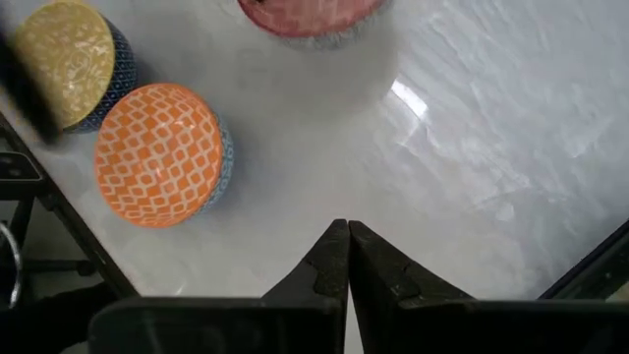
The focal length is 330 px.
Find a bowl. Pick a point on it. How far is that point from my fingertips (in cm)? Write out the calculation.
Where the fingertips would meet: pixel (354, 236), depth ≈ 10.9 cm
Bowl: pixel (164, 148), depth ≈ 31.2 cm
Forward = object depth − fingertip depth = 31.2 − 10.9 = 20.3 cm
Right of the fingertips ≈ -16.4 cm
Down from the fingertips ≈ -5.0 cm
Distance = √(forward² + right² + down²) = √(20.3² + (-16.4)² + (-5.0)²) = 26.6 cm
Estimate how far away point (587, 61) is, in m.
0.248
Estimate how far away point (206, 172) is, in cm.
30.3
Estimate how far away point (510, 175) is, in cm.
25.7
